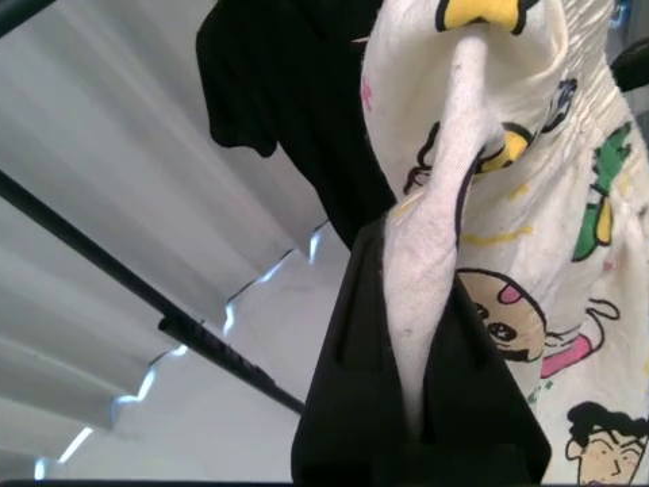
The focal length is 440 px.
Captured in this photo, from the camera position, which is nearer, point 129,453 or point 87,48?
point 87,48

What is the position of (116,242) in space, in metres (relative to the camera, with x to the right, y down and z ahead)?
(-0.588, -0.001, 1.286)

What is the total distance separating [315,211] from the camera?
1.65m

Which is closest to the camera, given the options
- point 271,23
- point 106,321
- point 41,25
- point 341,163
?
point 271,23

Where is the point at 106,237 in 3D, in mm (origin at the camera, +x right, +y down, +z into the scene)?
(-606, -16, 1260)

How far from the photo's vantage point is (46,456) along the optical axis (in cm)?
154.7

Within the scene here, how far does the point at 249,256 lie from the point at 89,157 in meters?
0.62

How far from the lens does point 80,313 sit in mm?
1381

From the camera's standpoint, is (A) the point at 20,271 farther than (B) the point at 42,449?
No

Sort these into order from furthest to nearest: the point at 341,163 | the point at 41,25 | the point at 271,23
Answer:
the point at 41,25
the point at 341,163
the point at 271,23

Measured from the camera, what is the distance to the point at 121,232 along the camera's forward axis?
50.65 inches

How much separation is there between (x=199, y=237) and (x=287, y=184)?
1.115 ft

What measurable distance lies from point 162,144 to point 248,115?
1.991ft

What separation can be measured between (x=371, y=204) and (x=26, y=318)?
109.0cm

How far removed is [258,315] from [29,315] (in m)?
0.68

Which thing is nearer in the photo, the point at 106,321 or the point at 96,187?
the point at 96,187

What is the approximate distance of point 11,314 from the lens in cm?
125.9

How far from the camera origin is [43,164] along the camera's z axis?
3.585ft

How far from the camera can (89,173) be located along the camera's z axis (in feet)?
3.81

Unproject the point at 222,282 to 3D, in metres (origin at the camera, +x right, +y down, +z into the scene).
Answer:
(-0.361, 0.140, 1.598)

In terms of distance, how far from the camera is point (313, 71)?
600mm

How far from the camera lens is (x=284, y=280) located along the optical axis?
1.64 metres

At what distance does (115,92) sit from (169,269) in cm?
56.9
